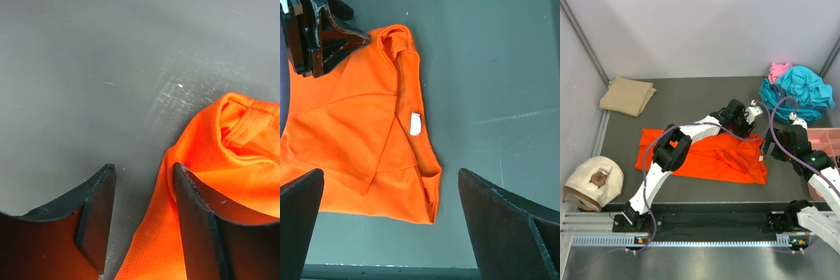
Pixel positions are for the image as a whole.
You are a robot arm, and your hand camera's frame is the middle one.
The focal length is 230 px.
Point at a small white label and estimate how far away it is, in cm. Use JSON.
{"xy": [415, 123], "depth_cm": 28.1}
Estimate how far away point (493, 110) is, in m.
0.262
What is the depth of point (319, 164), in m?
0.306
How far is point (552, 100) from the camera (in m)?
0.244
